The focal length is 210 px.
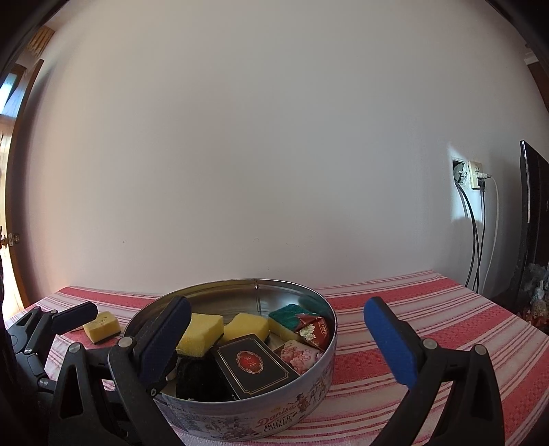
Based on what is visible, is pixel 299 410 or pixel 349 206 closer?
pixel 299 410

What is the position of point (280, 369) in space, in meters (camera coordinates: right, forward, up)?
(0.005, 0.143, -0.104)

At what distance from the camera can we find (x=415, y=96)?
33.5 cm

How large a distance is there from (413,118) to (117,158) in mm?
683

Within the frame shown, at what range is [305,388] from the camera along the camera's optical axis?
0.398 ft

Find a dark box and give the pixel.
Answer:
(255, 365)

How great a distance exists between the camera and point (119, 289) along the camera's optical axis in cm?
42.0

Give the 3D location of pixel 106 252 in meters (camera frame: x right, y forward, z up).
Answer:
(-0.419, 0.403, -0.039)

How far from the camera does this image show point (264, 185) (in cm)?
37.9

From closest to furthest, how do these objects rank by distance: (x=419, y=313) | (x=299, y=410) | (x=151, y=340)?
(x=151, y=340) < (x=299, y=410) < (x=419, y=313)

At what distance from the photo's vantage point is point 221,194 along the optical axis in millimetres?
382

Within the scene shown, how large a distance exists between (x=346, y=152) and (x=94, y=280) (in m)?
0.693

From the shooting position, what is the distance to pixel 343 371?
7.18 inches

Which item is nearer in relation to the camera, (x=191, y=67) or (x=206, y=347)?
(x=206, y=347)

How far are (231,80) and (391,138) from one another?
13.73 inches

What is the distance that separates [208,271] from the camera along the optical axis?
0.409 metres

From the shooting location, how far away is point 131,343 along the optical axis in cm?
5.9

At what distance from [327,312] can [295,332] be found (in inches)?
1.70
